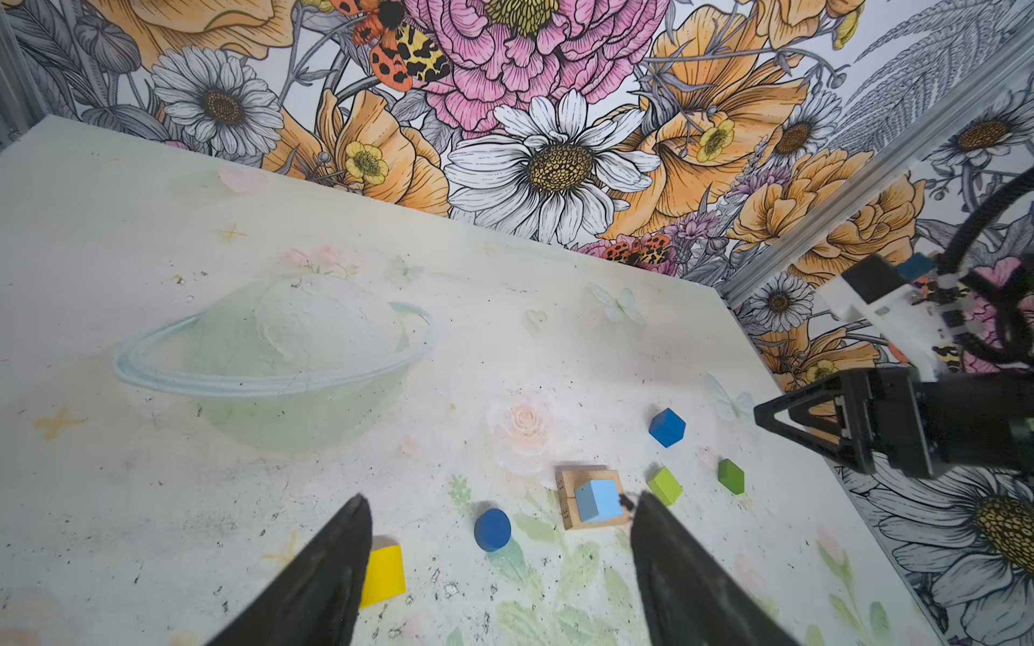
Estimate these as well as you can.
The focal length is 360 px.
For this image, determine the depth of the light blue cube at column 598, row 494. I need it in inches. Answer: Estimated at 13.6 in.
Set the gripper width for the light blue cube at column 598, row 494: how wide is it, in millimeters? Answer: I'd put it at 41 mm.
